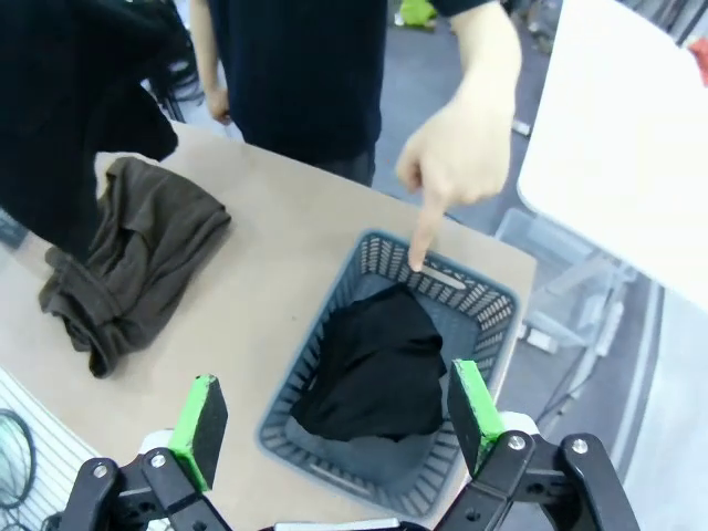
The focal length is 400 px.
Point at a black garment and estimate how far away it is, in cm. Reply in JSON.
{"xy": [382, 367], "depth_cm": 43.4}
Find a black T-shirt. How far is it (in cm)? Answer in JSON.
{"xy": [303, 60], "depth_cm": 58.0}
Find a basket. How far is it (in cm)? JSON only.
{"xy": [402, 475], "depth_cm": 51.1}
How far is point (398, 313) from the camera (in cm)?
47.3
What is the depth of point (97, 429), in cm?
52.0
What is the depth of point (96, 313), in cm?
50.9
